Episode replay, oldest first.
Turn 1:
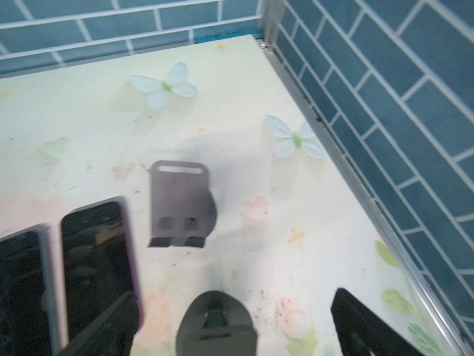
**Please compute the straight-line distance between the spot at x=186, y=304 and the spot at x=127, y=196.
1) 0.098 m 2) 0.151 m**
2

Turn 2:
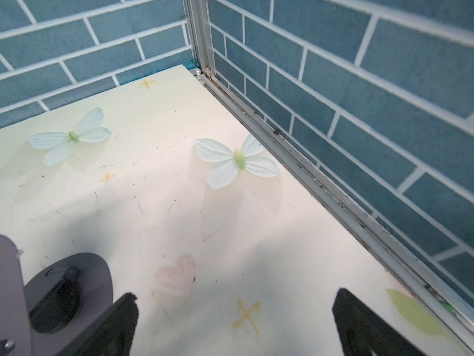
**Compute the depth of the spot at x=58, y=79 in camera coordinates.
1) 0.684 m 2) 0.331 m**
2

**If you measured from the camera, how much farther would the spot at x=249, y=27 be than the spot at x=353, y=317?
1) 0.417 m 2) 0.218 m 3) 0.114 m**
2

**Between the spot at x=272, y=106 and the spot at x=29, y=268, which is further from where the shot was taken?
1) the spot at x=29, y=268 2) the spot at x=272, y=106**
2

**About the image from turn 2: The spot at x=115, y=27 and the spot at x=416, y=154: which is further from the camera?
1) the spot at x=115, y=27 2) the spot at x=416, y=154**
1

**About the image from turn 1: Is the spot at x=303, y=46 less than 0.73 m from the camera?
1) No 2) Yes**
2

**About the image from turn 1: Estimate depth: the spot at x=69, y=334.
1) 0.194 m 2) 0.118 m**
1

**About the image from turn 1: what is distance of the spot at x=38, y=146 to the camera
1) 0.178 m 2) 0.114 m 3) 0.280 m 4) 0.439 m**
3

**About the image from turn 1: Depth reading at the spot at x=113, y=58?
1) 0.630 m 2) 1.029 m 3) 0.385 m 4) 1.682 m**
3

